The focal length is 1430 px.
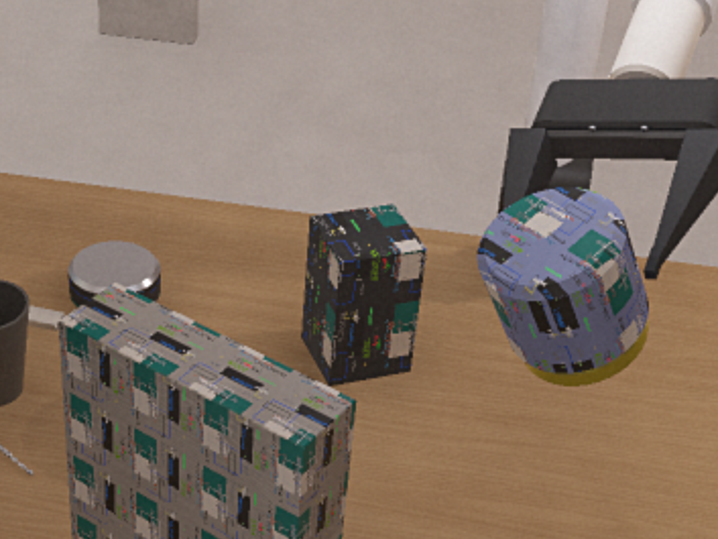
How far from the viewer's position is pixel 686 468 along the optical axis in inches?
46.92

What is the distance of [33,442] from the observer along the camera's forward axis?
45.26 inches

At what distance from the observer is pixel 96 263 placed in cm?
130.5

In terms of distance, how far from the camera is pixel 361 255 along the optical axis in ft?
3.857

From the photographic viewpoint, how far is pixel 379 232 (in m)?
1.205

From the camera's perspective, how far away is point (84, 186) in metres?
1.478

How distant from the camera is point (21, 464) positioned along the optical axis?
3.683 feet

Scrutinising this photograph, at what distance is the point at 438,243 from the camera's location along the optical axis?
1440mm
